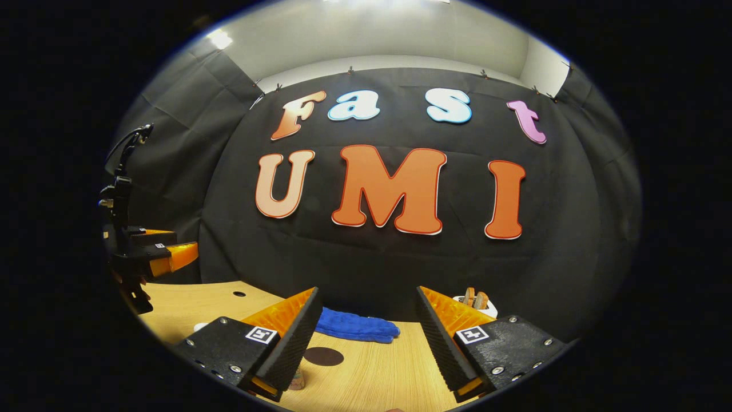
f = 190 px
What distance is point 340,192 from the camera at?
Answer:
Roughly 623 mm from the viewpoint.
Which is farther from the spot the photo was taken from, point 258,162 or point 315,315?
Answer:
I think point 258,162.
What distance is point 478,207 from the camera at?
Answer:
It's roughly 503 mm from the lens.
Given point 224,206 and point 462,229, return the one closer to the camera.
Answer:
That's point 462,229.
What distance is point 295,320 from the camera at?
Answer:
Roughly 91 mm.
